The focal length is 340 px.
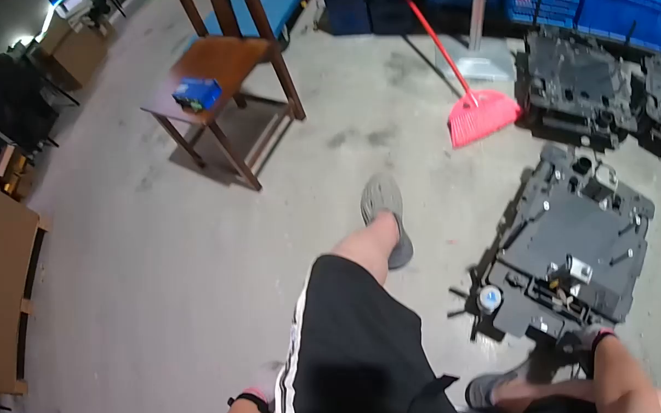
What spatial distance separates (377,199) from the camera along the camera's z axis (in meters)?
0.978

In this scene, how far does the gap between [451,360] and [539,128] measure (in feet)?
2.692

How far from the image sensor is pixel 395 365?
44.2 centimetres

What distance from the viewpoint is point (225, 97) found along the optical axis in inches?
37.38

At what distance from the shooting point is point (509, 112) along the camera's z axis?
3.523ft

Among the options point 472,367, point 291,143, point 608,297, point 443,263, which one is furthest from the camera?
point 291,143

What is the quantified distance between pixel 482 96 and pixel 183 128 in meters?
1.325

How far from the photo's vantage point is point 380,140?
117.2 centimetres

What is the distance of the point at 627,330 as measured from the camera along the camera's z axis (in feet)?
2.214

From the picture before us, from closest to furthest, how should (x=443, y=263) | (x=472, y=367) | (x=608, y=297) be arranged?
1. (x=608, y=297)
2. (x=472, y=367)
3. (x=443, y=263)

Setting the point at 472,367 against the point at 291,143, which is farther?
the point at 291,143

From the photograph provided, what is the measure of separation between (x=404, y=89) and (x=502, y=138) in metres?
0.427

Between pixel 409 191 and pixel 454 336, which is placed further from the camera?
pixel 409 191

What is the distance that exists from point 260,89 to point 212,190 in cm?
42.4

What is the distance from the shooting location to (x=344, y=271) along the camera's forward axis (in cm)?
53.4

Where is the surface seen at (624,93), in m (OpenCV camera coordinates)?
(1.013, -0.429, 0.803)

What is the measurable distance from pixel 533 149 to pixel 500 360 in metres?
0.719

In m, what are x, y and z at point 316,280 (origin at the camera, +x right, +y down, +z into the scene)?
(-0.024, 0.119, 0.539)

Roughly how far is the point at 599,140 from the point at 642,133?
0.224 meters

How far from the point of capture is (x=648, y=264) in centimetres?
72.4

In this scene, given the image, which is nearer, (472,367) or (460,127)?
(472,367)

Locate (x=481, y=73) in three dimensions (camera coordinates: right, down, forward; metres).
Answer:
(0.584, -0.546, 1.175)

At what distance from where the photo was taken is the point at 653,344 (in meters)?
0.615
